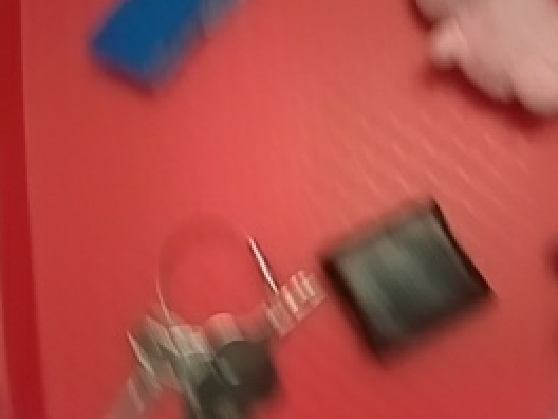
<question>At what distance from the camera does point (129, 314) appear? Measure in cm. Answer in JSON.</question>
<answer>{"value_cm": 27.5}</answer>
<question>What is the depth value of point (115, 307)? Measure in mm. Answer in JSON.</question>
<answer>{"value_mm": 276}</answer>
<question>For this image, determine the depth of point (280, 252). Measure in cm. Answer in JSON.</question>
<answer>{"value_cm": 27.3}</answer>
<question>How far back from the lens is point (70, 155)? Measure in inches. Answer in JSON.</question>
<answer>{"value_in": 11.2}</answer>
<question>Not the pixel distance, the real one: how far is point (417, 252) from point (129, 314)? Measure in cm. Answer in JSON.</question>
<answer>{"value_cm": 11.4}</answer>
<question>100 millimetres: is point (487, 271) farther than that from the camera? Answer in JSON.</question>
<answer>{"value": true}</answer>
